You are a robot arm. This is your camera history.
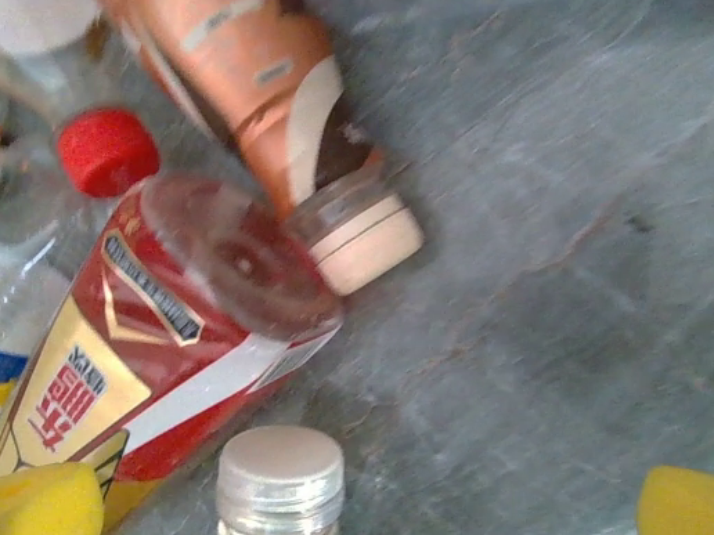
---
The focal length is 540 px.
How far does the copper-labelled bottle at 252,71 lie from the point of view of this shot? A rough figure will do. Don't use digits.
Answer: One hundred forty-eight millimetres.
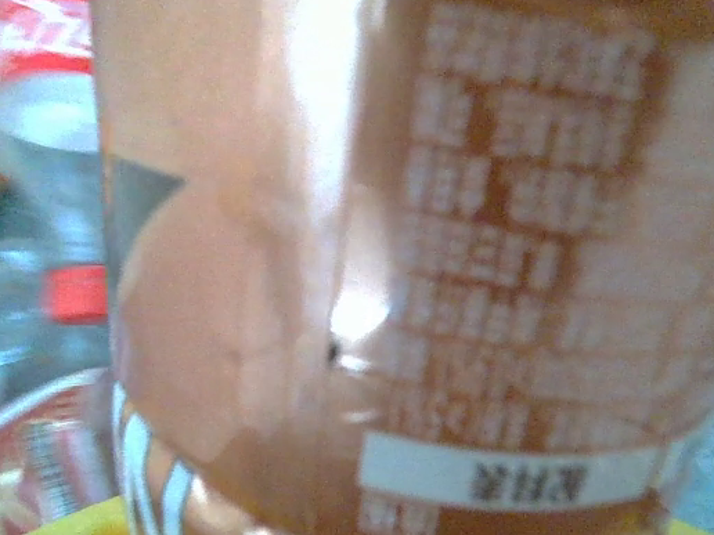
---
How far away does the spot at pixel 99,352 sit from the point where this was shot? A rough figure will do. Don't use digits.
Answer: One hundred ninety-nine millimetres.
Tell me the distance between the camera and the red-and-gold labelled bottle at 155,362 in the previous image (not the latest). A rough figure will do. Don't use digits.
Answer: One hundred forty-six millimetres.
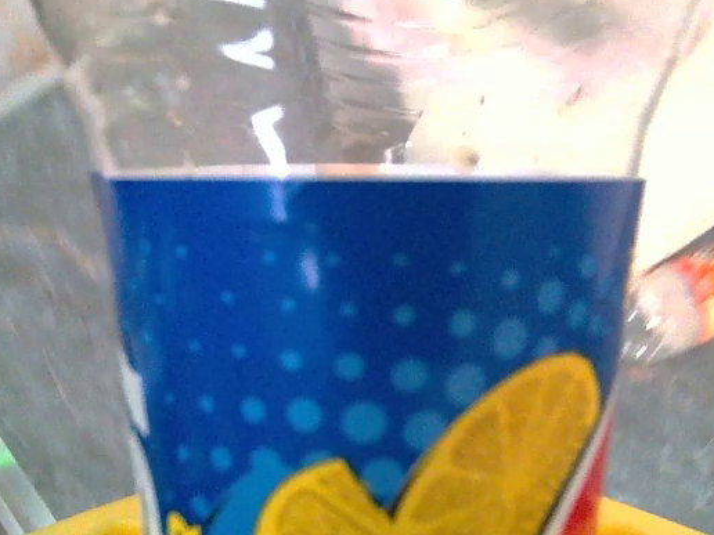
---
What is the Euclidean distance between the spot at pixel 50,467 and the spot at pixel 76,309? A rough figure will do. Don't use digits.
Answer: One hundred seventeen millimetres.
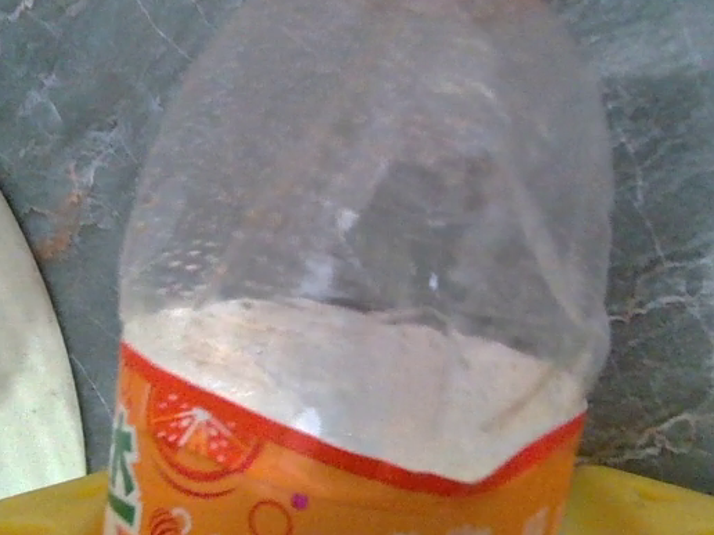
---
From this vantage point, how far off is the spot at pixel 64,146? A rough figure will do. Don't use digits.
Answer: One hundred twenty millimetres.
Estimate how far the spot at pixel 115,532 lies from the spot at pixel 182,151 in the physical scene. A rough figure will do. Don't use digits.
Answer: Sixty-six millimetres.
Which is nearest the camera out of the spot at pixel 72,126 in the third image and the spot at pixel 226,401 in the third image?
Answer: The spot at pixel 226,401 in the third image.
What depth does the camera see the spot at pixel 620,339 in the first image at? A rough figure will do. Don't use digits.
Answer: One hundred fifty-seven millimetres.
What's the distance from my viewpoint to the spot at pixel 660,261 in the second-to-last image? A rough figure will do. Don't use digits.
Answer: Three hundred forty millimetres.
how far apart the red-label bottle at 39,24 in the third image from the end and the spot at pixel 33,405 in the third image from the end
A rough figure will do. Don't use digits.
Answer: One hundred twenty-seven millimetres.
